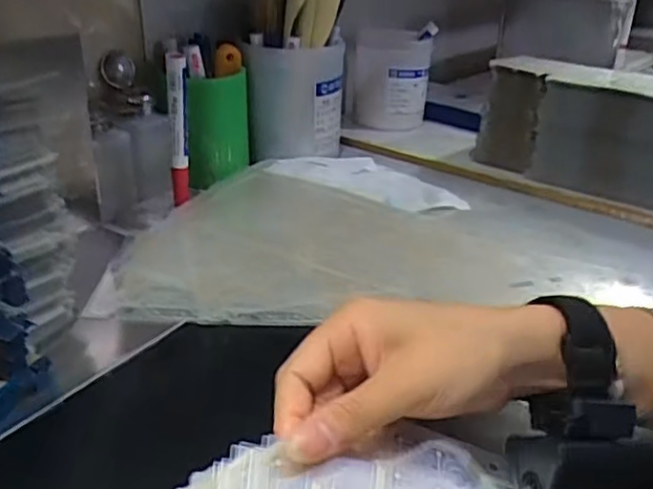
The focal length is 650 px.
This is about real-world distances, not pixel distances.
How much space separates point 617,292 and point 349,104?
489 millimetres

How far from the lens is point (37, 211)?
0.412 metres

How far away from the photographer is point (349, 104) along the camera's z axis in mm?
900

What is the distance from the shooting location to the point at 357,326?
29.4 centimetres

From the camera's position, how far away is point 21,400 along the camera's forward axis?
374 millimetres

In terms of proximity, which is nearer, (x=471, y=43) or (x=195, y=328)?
(x=195, y=328)

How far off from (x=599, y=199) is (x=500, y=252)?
0.187 m

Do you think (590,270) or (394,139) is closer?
(590,270)

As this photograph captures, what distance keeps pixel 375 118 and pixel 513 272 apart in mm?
431

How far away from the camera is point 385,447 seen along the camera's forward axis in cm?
29.3

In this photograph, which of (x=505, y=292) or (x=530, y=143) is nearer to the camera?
(x=505, y=292)

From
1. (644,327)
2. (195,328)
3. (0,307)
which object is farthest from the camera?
(195,328)

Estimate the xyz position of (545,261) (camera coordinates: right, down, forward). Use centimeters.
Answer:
(18.5, 1.4, 54.9)

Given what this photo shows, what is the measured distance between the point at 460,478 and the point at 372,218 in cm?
33.9

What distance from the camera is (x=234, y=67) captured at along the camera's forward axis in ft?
2.168

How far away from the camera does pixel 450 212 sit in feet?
2.044

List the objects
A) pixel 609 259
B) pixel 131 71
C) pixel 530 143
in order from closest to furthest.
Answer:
1. pixel 609 259
2. pixel 131 71
3. pixel 530 143

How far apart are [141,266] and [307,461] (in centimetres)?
30.1

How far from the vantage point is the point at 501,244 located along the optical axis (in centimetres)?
56.9

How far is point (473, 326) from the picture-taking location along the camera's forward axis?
0.291 metres

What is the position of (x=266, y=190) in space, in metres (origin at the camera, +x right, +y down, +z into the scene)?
(-0.059, -0.053, 0.643)

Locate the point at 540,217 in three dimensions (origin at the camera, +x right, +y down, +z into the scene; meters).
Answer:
(0.212, -0.027, 0.642)

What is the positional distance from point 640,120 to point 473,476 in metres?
0.475
